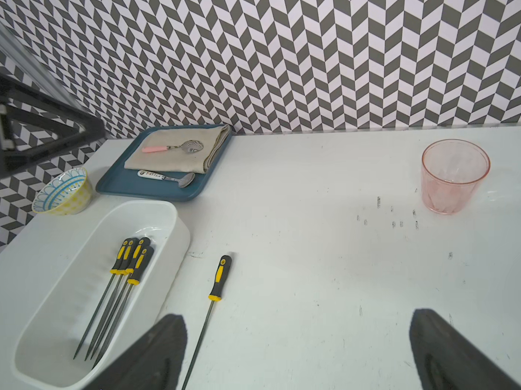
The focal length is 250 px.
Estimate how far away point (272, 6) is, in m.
0.408
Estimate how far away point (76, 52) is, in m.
0.585
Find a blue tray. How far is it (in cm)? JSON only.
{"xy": [121, 182], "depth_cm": 59.0}
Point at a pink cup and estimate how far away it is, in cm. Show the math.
Pixel: (454, 161)
Edge pixels: (455, 139), (455, 212)
Apparent span = 212 - 139 = 73 px
Actual span: about 9.3 cm
Distance from the camera = focal length * actual span / apparent span = 250 * 9.3 / 73 = 31.8 cm
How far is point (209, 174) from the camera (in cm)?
52.9
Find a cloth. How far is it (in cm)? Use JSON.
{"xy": [173, 160], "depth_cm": 56.7}
